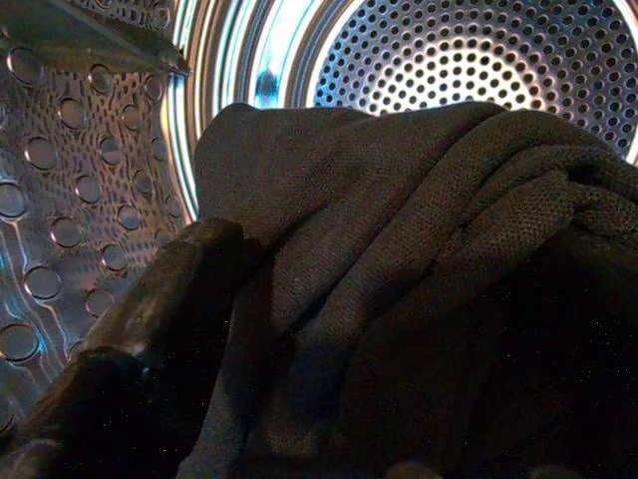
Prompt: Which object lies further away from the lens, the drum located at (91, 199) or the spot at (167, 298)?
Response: drum located at (91, 199)

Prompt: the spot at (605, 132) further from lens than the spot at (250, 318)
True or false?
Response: True

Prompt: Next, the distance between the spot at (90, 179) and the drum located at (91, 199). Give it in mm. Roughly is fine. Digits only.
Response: 16

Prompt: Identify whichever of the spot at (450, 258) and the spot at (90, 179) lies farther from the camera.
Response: spot at (90, 179)

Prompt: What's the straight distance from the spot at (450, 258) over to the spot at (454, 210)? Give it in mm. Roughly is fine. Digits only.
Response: 10

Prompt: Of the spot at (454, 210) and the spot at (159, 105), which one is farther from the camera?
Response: spot at (159, 105)

